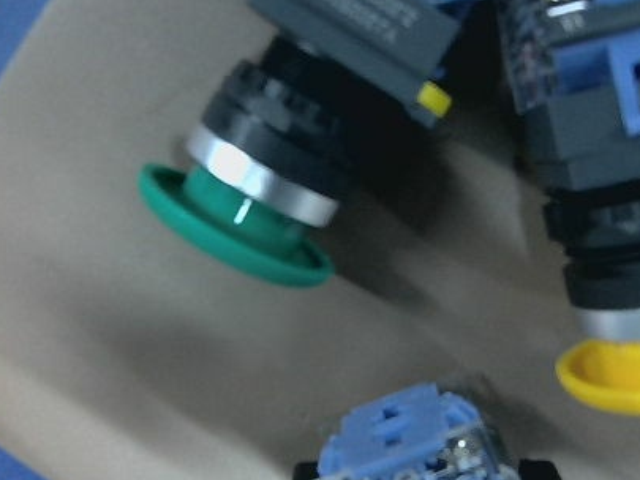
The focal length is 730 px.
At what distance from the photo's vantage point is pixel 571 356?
13.4 cm

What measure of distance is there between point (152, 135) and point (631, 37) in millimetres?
94

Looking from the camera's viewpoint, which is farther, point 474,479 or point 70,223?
point 70,223

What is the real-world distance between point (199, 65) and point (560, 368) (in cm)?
9.1

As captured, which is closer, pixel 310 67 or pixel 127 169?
pixel 310 67

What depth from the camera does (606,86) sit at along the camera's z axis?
0.355 feet

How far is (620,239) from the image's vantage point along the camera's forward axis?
114 mm

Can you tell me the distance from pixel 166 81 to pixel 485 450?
0.311 feet

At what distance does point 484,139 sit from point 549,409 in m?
0.061

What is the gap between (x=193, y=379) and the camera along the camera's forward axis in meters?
0.166

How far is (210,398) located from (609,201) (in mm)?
97

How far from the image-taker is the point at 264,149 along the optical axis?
0.387 ft

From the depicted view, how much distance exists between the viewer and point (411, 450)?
0.425 feet

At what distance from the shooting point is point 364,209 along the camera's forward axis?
0.501 feet

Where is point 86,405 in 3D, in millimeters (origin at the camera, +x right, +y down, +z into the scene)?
(-53, 37, 170)

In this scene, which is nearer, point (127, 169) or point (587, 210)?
point (587, 210)

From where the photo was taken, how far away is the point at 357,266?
0.510ft

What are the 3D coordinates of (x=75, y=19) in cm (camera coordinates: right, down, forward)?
(-4.9, -4.4, 14.9)

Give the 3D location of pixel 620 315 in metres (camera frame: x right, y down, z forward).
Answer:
(0.049, 0.012, 0.116)

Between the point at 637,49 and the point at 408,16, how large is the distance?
0.112 ft

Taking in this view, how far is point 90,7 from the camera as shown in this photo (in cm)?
14.8
